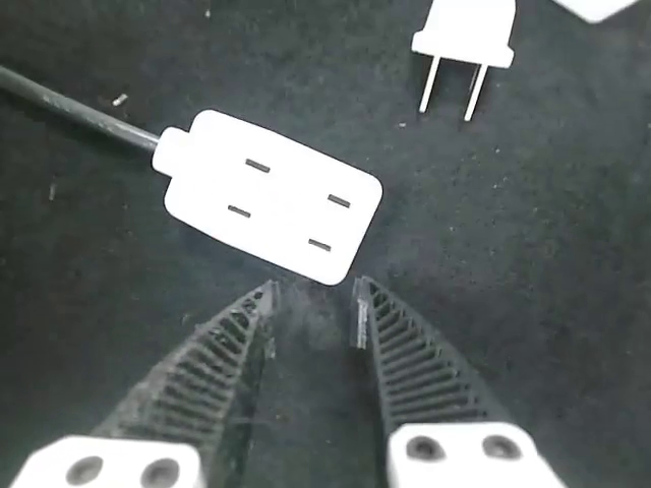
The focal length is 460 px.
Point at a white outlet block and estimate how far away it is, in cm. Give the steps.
Pixel: (270, 208)
Opposite edges: (157, 148), (363, 236)
Size in the image = √((363 - 157)² + (236 - 148)²) = 224 px
Real size ≈ 5.9 cm
Depth = focal length · real size / size in the image = 460 · 5.9 / 224 = 12.1 cm
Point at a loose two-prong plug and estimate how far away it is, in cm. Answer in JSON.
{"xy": [464, 36], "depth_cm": 11.4}
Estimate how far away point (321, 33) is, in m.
0.12
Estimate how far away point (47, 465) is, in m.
0.07
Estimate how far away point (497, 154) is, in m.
0.13
